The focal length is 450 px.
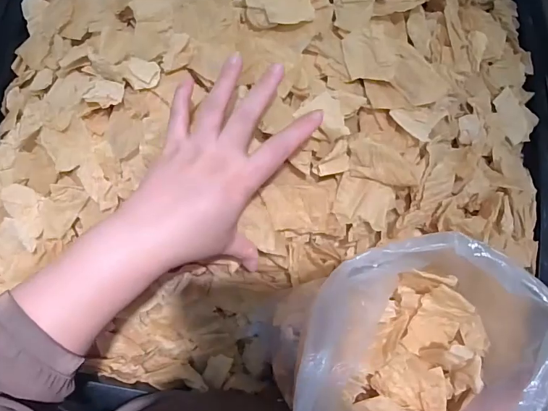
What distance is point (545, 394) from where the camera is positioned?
0.825 ft

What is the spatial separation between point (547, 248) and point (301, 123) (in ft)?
1.496

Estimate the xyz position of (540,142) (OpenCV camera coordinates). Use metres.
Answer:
(0.418, -0.105, 0.598)

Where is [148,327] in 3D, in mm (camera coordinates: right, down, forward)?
(-136, 134, 461)

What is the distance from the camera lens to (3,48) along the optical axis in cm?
48.3

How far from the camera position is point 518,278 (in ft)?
0.897

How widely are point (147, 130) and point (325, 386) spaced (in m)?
0.258

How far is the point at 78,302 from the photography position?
0.927ft

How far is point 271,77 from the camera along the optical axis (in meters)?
0.333

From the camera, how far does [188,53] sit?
42.3 cm

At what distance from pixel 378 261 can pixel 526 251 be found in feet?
1.197

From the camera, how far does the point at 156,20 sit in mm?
446

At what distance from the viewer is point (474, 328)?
35.6cm

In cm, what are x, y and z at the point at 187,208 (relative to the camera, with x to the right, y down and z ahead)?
(-6.2, 0.2, 31.6)

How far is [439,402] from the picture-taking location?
313 mm
